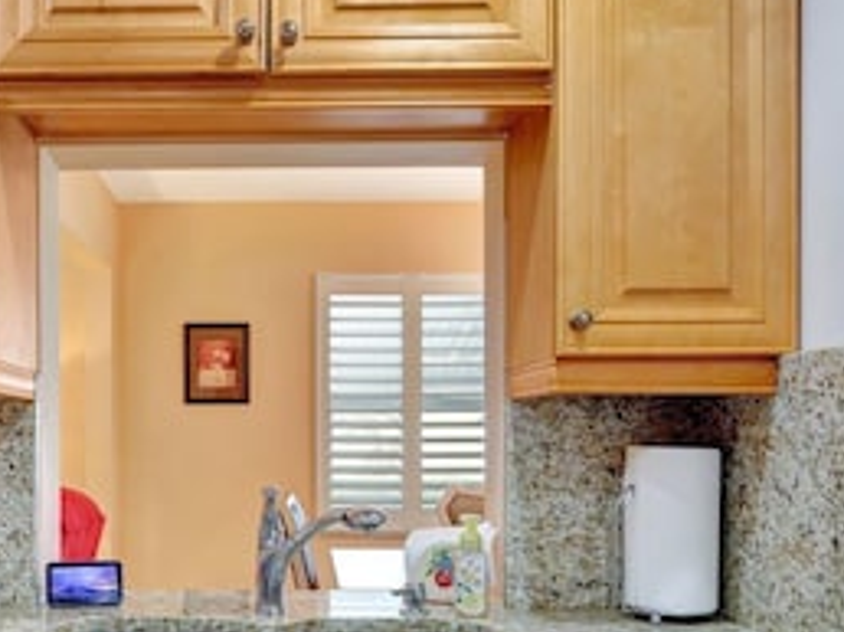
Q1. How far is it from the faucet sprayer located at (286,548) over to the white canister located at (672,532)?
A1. 62.2 centimetres.

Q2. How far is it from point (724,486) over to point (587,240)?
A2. 53.4 centimetres.

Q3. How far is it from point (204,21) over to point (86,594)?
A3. 95.9 centimetres.

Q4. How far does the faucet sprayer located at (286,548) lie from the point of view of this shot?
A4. 209.9 centimetres.

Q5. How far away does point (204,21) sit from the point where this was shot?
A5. 188.3 centimetres.

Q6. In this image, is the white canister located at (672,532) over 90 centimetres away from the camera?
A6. Yes.

